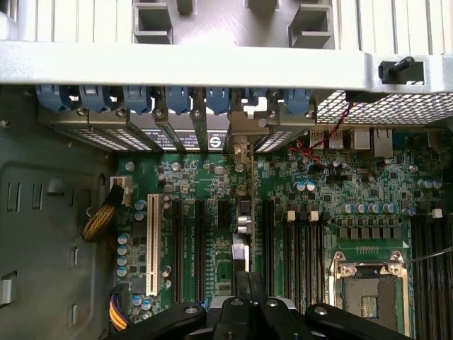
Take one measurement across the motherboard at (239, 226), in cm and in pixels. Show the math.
Actual size: about 27.5 cm
Edge pixels: (118, 222), (411, 234)
Size in the image = sqrt((411 - 118)^2 + (234 - 222)^2) = 293 px
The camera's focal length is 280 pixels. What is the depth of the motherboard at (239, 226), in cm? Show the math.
Distance from the camera = focal length * actual size / size in the image = 280 * 27.5 / 293 = 26.3 cm
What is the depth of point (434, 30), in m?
0.311
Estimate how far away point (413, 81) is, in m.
0.115
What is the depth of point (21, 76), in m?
0.104
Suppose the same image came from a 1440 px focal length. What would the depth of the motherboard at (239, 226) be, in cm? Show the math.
Distance from the camera = focal length * actual size / size in the image = 1440 * 27.5 / 293 = 135.2 cm
